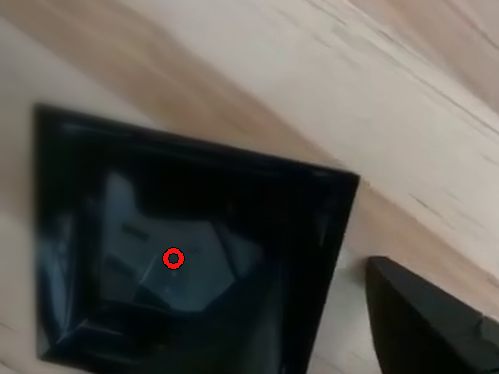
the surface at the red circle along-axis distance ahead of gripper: 7 millimetres
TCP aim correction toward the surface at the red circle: left 37 millimetres / up 1 millimetre
